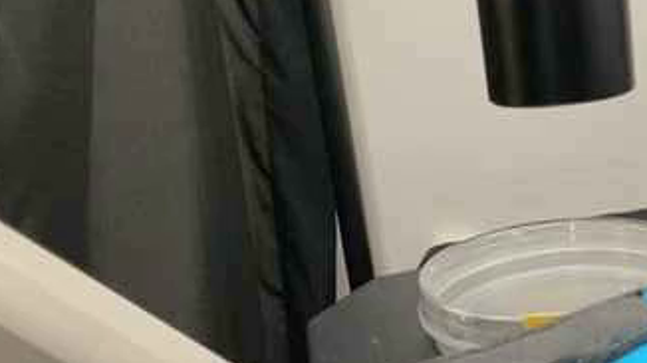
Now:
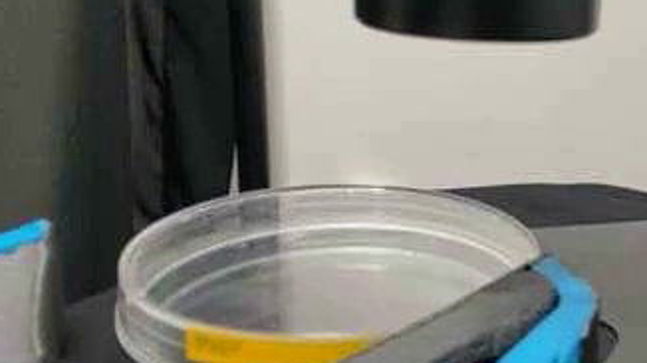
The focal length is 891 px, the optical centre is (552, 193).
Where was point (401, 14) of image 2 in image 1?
[519, 96]
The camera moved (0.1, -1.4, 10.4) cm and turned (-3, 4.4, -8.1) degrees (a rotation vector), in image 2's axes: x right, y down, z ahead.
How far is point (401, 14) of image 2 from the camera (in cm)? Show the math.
In image 1: (519, 96)
Lens distortion: small
Without the rotation = (519, 96) rotated by (3, -4.4, 8.1) degrees = (467, 39)
Shift in x = 467 − 401 = 66 px
Pixels from centre = 467 − 552 = -85 px
Depth = (focal length × move right − pixels from centre × move ahead) ÷ shift = (891 × 0.1 − (-85) × 10.4) ÷ 66 = (89.1 − (-884)) ÷ 66 = 973.1 ÷ 66 = 14.7 cm
